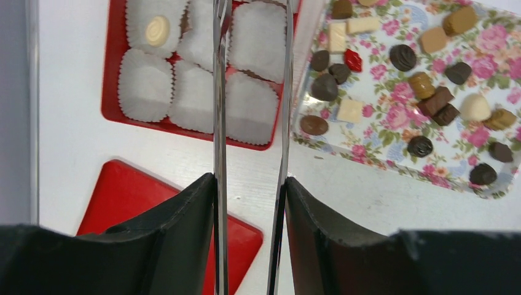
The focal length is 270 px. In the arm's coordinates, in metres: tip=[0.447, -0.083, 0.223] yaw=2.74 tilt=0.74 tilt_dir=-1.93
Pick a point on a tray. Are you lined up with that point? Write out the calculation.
Tray: at (370, 142)
Where the gripper would land if it went straight down: (262, 140)
Error right in the image ≈ 0.141 m
Error up in the image ≈ -0.002 m
Image right, in the arm's axes = (cos(yaw), sin(yaw)) = (cos(2.74), sin(2.74)) = (-0.920, 0.391)
Image up, in the arm's axes = (-sin(yaw), cos(yaw)) = (-0.391, -0.920)
Move = error right · image right + error up · image up = 0.141 · (-0.920, 0.391) + (-0.002) · (-0.391, -0.920) = (-0.129, 0.057) m
Target = tip + move = (0.447, -0.083) + (-0.129, 0.057) = (0.318, -0.026) m
Distance to move = √((-0.129)² + 0.057²) = 0.141 m
Lined up (within 0.02 m)? 0.141 ≥ 0.02, so no
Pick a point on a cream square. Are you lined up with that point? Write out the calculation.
Cream square: at (349, 112)
Where the gripper would land if it went straight down: (262, 140)
Error right in the image ≈ 0.108 m
Error up in the image ≈ 0.037 m
Image right, in the arm's axes = (cos(yaw), sin(yaw)) = (cos(2.74), sin(2.74)) = (-0.920, 0.391)
Image up, in the arm's axes = (-sin(yaw), cos(yaw)) = (-0.391, -0.920)
Move = error right · image right + error up · image up = 0.108 · (-0.920, 0.391) + 0.037 · (-0.391, -0.920) = (-0.114, 0.008) m
Target = tip + move = (0.447, -0.083) + (-0.114, 0.008) = (0.333, -0.075) m
Distance to move = √((-0.114)² + 0.008²) = 0.114 m
Lined up (within 0.02 m)? 0.114 ≥ 0.02, so no
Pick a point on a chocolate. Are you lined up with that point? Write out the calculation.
Chocolate: at (324, 88)
Where the gripper would land if it went straight down: (262, 140)
Error right in the image ≈ 0.075 m
Error up in the image ≈ 0.064 m
Image right, in the arm's axes = (cos(yaw), sin(yaw)) = (cos(2.74), sin(2.74)) = (-0.920, 0.391)
Image up, in the arm's axes = (-sin(yaw), cos(yaw)) = (-0.391, -0.920)
Move = error right · image right + error up · image up = 0.075 · (-0.920, 0.391) + 0.064 · (-0.391, -0.920) = (-0.094, -0.030) m
Target = tip + move = (0.447, -0.083) + (-0.094, -0.030) = (0.353, -0.113) m
Distance to move = √((-0.094)² + (-0.030)²) = 0.099 m
Lined up (within 0.02 m)? 0.099 ≥ 0.02, so no
